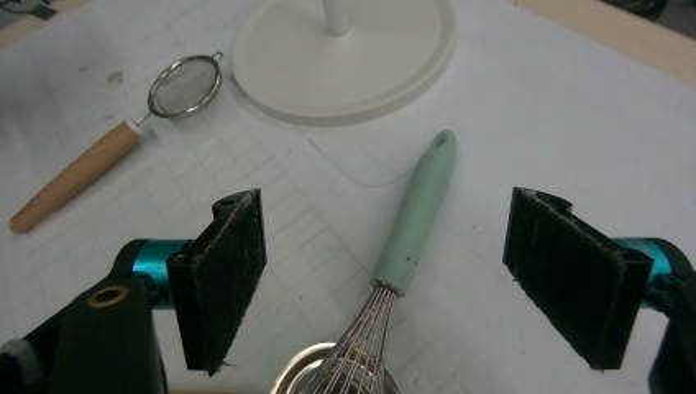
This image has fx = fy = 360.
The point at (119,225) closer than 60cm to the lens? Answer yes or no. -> Yes
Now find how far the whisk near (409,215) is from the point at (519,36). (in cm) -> Roughly 20.6cm.
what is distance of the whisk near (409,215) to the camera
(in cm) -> Close to 21.0cm.
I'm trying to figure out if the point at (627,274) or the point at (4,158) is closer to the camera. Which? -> The point at (627,274).
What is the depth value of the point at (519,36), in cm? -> Somewhere near 30.2cm.
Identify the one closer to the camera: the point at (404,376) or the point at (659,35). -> The point at (404,376) is closer to the camera.
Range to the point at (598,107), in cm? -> That's 25.6cm.
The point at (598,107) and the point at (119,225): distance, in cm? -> Roughly 36.8cm.
